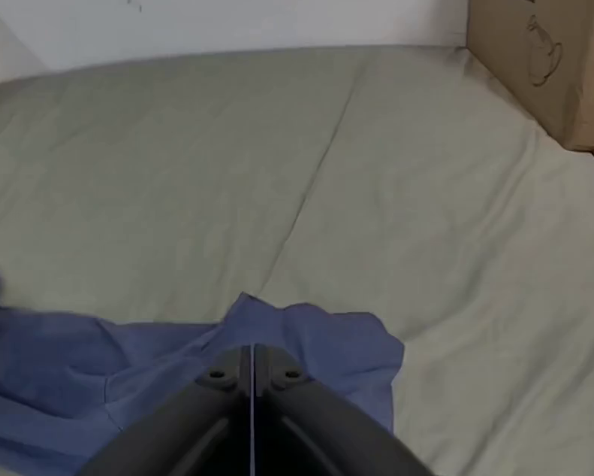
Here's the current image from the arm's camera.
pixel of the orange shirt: no orange shirt in this image
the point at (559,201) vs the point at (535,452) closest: the point at (535,452)
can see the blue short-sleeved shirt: YES
